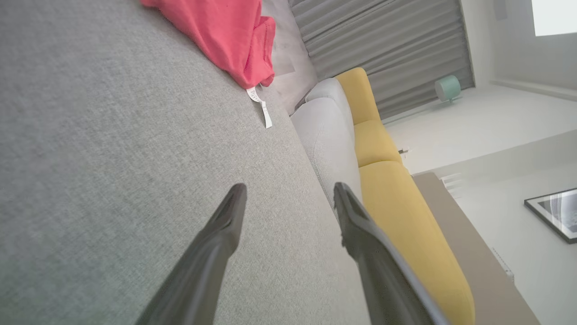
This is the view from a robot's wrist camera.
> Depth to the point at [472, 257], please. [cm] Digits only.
106
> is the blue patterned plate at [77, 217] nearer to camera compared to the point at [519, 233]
blue patterned plate not visible
